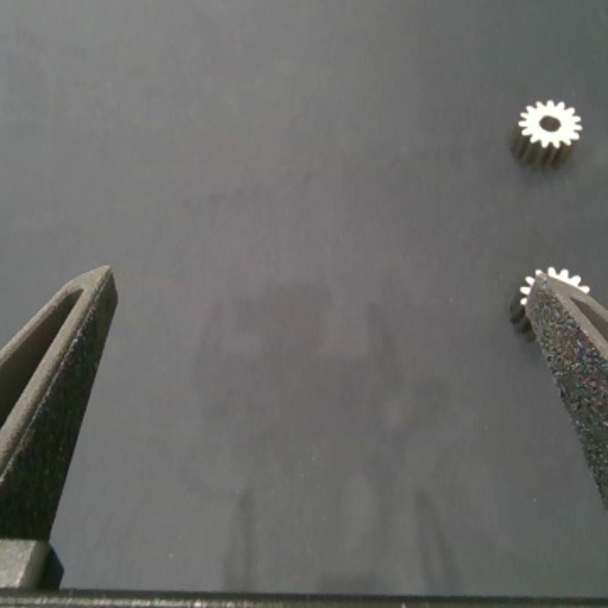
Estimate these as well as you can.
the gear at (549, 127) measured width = 3.9 centimetres.
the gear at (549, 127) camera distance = 39.2 centimetres.
